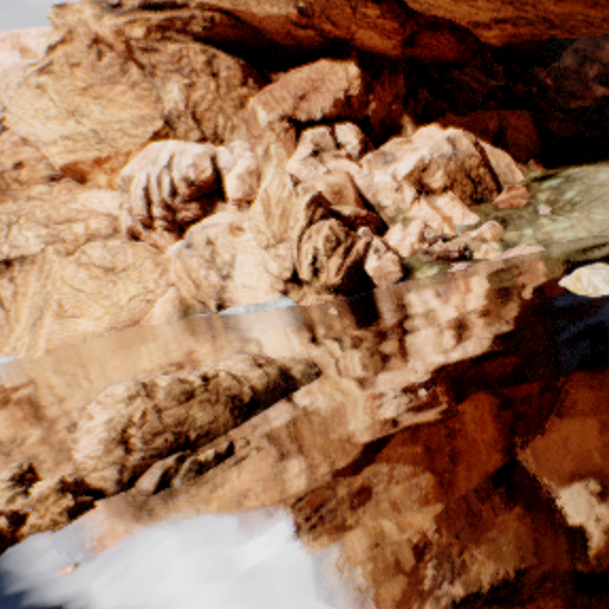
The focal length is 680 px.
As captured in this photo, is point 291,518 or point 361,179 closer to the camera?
point 291,518

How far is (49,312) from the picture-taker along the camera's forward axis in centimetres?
5870

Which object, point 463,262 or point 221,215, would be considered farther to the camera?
point 221,215

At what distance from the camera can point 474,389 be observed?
1986 cm

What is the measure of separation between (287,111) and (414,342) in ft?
95.5

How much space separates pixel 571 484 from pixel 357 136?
4184 centimetres

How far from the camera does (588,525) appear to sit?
11.5 m

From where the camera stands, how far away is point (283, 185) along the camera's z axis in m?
42.4

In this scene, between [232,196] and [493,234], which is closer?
[493,234]

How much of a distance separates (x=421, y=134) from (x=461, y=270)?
1767 centimetres

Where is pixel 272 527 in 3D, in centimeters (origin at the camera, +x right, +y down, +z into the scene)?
(-59, 500, 1577)

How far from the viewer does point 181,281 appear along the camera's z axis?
53892mm

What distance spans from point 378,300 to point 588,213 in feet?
49.8

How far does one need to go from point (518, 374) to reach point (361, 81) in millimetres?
39412

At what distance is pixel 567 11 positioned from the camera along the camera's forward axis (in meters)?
38.6

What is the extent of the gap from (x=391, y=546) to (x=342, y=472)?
4185mm

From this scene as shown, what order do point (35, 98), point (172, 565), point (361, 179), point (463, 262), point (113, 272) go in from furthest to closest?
point (35, 98)
point (113, 272)
point (361, 179)
point (463, 262)
point (172, 565)

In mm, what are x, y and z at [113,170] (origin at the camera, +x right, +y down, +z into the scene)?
(-16943, -12413, 67454)

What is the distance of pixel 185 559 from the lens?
15.8 metres

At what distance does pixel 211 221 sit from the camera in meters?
51.8

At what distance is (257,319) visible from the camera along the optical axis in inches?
1722

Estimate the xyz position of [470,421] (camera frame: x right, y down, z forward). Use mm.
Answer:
(4473, 3138, 17732)

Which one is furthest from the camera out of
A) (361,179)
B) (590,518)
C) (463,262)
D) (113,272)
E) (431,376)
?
(113,272)
